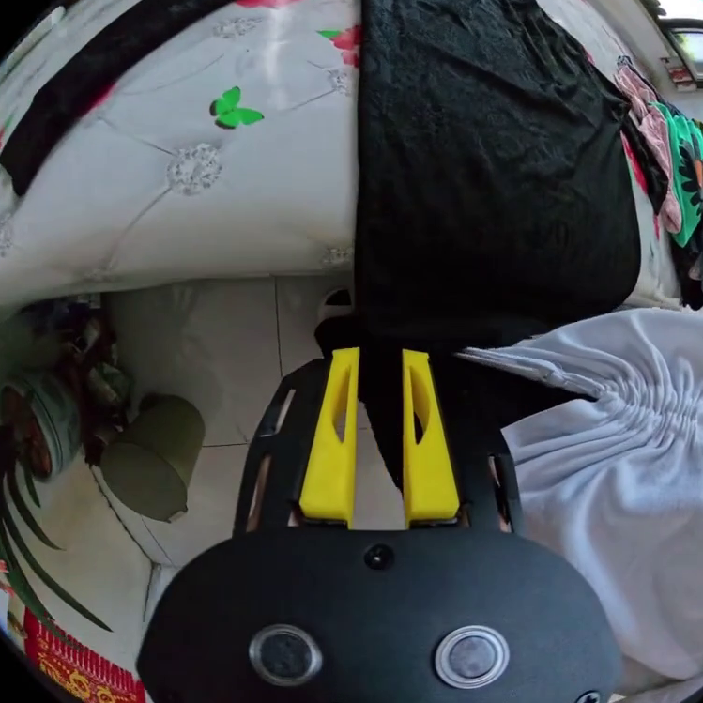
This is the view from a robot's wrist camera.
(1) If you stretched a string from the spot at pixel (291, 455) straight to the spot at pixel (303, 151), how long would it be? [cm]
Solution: I get 17.5 cm.
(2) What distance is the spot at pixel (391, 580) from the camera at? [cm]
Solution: Maybe 4.1 cm.
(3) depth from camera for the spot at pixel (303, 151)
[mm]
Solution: Looks like 143 mm.
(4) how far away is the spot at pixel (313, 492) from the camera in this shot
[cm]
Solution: 6.6 cm.
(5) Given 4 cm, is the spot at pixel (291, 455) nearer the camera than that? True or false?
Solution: False.
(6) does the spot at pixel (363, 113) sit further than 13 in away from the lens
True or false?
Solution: False.
